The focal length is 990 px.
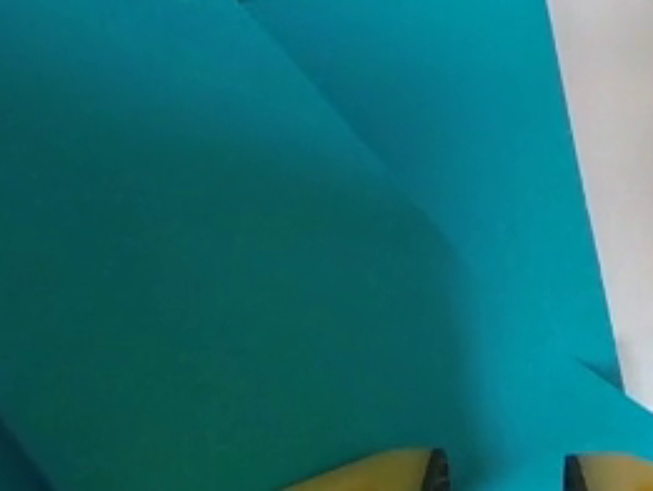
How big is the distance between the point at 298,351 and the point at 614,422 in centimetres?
4.3

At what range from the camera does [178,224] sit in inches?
3.14

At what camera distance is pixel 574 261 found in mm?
109

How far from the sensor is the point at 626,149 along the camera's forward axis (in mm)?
115

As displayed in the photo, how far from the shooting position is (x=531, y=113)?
0.10 metres

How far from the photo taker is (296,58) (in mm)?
87

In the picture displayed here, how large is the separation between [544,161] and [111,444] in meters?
0.05

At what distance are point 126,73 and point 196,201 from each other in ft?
0.04

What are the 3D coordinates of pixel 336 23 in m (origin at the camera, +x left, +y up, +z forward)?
(-0.001, 0.020, 0.088)

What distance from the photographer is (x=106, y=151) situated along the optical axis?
0.08 meters

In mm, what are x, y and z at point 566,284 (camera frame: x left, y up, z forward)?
(-27, -4, 108)

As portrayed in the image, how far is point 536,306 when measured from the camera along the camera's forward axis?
0.345 ft

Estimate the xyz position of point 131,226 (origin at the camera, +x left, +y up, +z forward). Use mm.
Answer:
(14, 2, 78)

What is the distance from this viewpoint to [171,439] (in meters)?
0.08

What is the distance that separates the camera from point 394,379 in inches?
3.62

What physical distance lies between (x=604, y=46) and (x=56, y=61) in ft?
0.21

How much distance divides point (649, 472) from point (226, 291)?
0.126 feet
